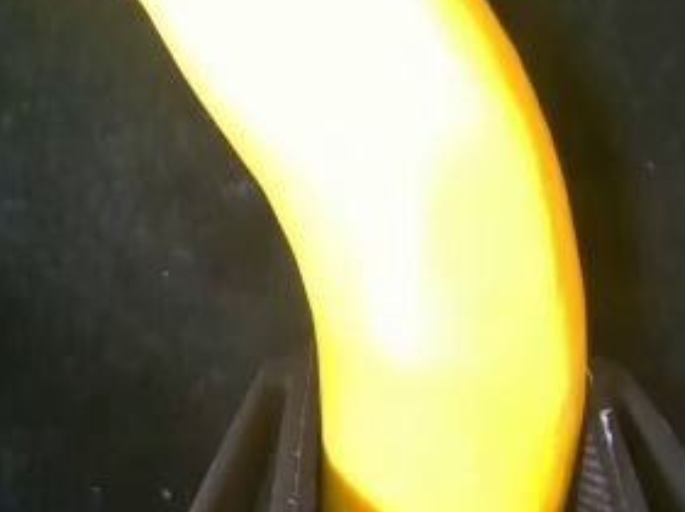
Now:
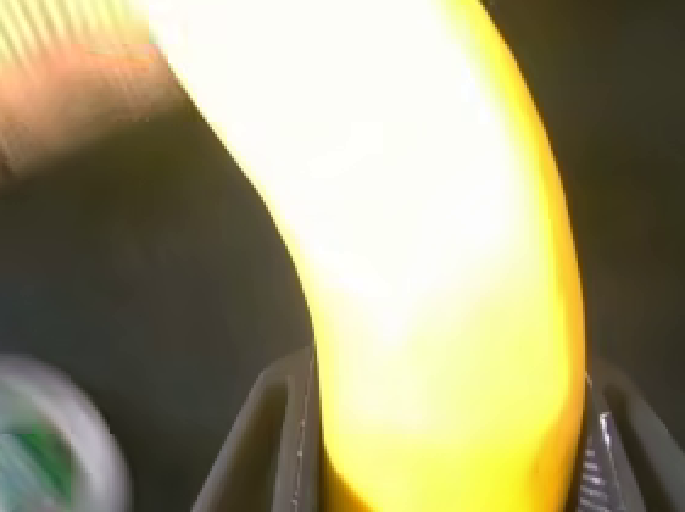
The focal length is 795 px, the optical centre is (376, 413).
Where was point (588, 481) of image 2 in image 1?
on the gripper
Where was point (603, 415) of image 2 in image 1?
on the gripper
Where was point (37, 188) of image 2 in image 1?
out of view
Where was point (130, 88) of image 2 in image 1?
out of view
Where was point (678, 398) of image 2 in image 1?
out of view
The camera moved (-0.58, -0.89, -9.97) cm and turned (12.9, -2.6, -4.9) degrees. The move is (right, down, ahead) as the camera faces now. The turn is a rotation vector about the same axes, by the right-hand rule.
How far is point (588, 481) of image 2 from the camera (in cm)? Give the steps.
Same point in image 1: it moves with the camera, so can't triangulate
Estimated depth: about 10.7 cm
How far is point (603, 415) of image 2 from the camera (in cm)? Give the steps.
Same point in image 1: it moves with the camera, so can't triangulate
Estimated depth: about 10.5 cm
